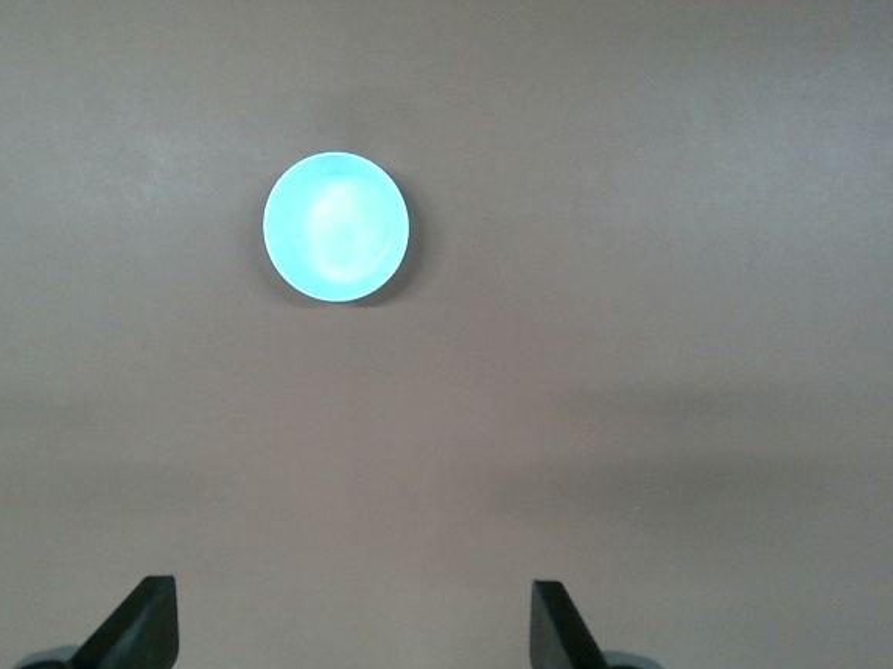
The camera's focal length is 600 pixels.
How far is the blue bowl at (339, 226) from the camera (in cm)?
49.5
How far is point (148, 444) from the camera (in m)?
0.582
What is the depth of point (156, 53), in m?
0.509
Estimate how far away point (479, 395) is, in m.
0.561
